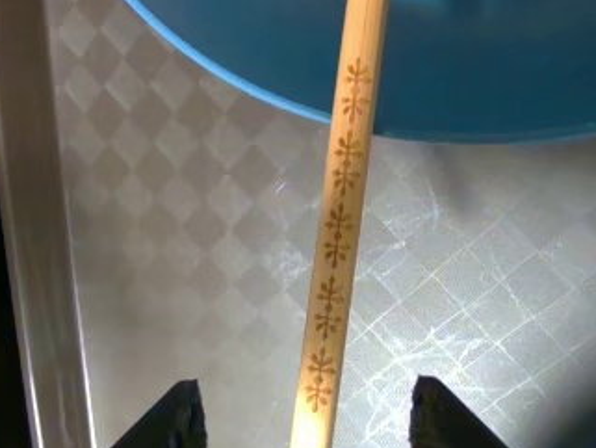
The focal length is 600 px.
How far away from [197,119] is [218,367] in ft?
0.265

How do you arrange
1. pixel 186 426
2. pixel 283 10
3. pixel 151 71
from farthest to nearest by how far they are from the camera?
pixel 151 71 → pixel 283 10 → pixel 186 426

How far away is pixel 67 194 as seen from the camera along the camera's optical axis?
0.684 feet

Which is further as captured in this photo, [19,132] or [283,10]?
[19,132]

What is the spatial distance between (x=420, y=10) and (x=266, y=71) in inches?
1.78

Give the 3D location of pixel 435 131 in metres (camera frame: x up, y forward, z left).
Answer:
(0.017, 0.107, -0.025)

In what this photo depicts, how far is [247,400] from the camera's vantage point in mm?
198

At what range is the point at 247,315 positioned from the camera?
7.51 inches

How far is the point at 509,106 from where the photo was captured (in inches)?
4.29

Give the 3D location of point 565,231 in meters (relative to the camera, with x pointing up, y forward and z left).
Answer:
(-0.002, 0.149, -0.066)

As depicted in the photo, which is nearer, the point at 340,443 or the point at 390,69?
the point at 390,69

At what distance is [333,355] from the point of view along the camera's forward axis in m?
0.107

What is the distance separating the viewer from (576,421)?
0.521ft

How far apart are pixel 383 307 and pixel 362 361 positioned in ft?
0.061

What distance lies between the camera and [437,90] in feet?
0.390

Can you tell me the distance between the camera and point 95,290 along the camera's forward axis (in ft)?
0.699

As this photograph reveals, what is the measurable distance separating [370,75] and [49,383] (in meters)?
0.174

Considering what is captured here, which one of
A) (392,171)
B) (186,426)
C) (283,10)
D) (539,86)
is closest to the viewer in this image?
(186,426)

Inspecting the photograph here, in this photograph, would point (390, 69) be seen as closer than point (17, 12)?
Yes

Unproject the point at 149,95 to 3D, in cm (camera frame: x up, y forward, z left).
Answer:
(4.0, 18.7, 4.6)

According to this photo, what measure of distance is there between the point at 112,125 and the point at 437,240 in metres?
0.109

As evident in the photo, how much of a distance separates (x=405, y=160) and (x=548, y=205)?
3.7 centimetres

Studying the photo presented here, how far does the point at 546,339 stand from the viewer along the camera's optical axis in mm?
157
